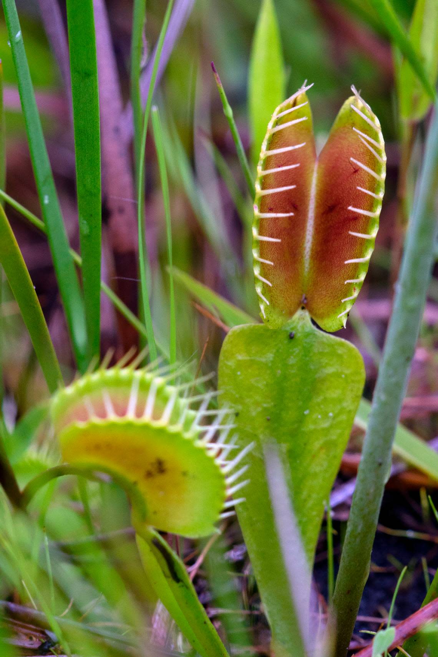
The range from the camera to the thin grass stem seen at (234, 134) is 4.3 inches.
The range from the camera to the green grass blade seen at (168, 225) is 4.3 inches.
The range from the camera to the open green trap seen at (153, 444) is 3.5 inches.
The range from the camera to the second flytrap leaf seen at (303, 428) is 4.2 inches.
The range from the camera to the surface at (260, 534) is 4.1 inches.
